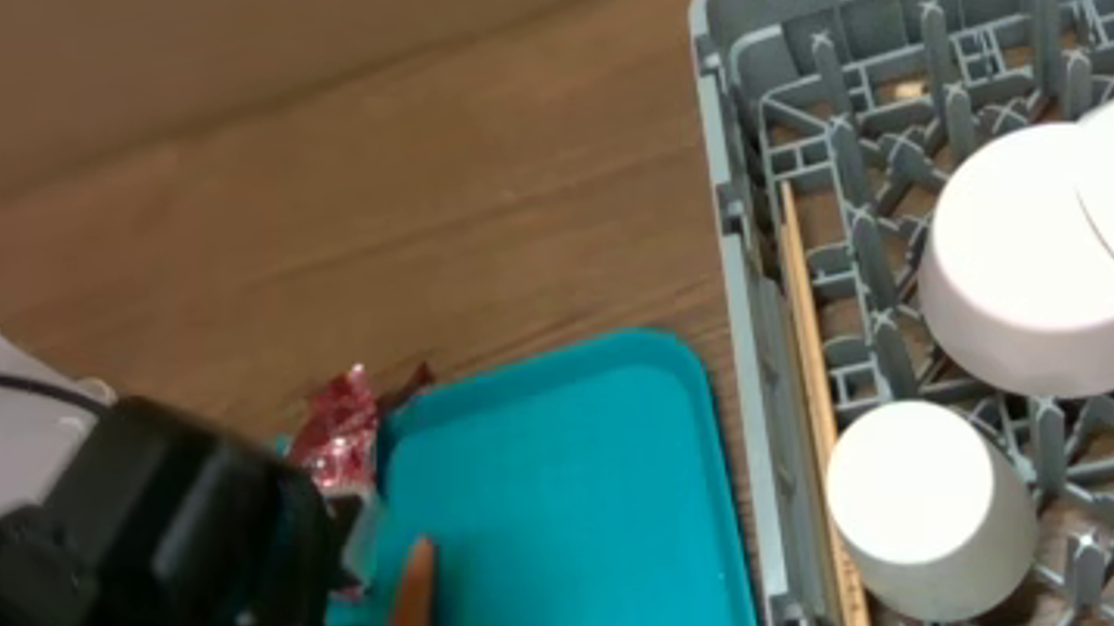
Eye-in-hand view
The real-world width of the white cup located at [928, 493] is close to 6 cm.
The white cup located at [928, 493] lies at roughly 34 cm from the camera.
